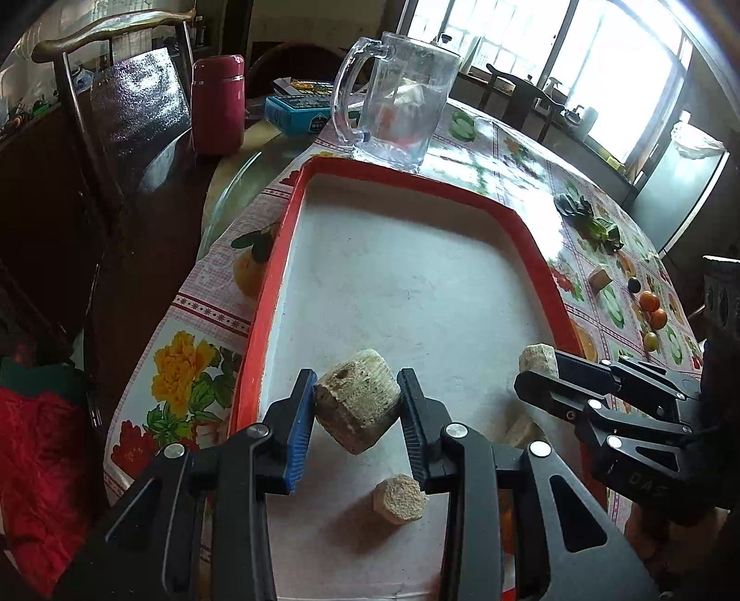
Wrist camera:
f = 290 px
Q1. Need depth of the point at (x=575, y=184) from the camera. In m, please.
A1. 0.407

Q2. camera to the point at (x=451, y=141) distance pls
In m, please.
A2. 0.359

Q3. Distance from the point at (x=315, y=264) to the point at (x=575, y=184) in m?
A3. 0.561

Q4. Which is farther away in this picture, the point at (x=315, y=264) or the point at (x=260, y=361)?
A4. point at (x=315, y=264)

